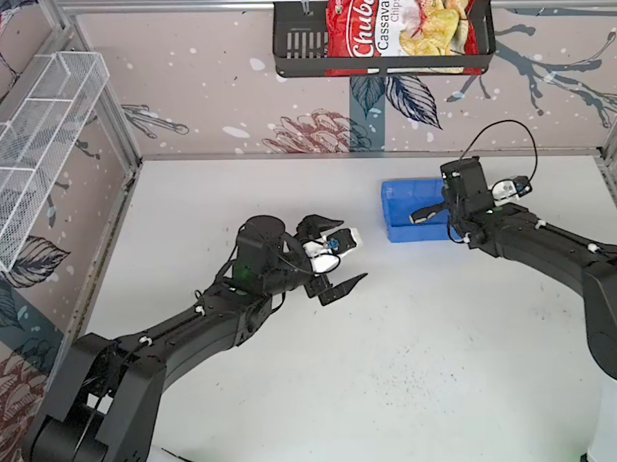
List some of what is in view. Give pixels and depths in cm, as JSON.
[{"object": "red cassava chips bag", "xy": [371, 14], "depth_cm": 89.1}]
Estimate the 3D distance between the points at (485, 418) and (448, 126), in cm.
66.4
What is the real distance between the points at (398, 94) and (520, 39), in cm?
28.3
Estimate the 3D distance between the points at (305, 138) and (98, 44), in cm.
49.1
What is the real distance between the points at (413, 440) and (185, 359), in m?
0.47
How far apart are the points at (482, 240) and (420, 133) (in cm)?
54.1
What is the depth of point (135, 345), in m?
0.50
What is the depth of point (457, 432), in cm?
83.9
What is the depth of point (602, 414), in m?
0.61
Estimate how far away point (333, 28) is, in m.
0.91
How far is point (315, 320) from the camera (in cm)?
96.3
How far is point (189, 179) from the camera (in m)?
1.21
